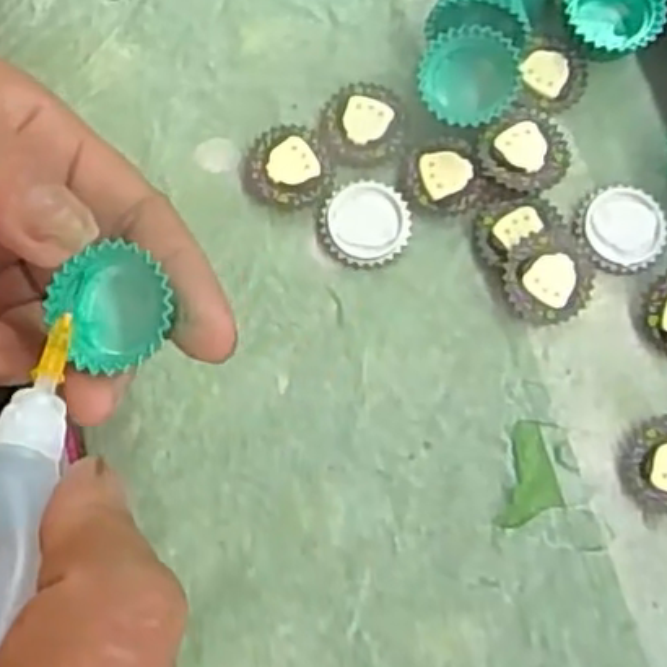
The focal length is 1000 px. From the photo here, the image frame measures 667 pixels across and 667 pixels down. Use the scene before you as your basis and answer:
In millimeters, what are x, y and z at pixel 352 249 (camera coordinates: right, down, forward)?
(6, -27, 318)

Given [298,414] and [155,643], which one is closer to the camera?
[155,643]

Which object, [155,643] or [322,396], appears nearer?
[155,643]

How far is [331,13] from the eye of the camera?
34.0 centimetres

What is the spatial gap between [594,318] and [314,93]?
0.381 ft

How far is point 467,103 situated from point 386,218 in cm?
4.9

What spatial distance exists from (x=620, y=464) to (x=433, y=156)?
110 mm

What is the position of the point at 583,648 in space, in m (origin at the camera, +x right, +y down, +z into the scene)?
(0.071, 0.089, 0.299)

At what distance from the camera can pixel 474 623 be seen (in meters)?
0.298

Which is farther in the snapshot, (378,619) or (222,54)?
(222,54)

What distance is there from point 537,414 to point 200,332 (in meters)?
0.117

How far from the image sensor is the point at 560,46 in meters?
0.337

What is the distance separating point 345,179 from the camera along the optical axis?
1.054 ft

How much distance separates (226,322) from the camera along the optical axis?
0.250 metres

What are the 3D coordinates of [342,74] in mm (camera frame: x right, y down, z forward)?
(3, -87, 334)

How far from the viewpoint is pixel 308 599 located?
0.296 meters

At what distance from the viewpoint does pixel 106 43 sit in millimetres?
331

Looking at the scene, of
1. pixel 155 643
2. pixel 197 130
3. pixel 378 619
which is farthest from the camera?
pixel 197 130

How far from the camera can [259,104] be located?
330 millimetres

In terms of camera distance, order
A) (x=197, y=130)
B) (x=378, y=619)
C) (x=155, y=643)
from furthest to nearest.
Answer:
(x=197, y=130) → (x=378, y=619) → (x=155, y=643)

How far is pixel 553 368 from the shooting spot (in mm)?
317

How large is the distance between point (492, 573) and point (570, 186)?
0.412ft

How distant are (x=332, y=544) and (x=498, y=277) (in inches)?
3.83
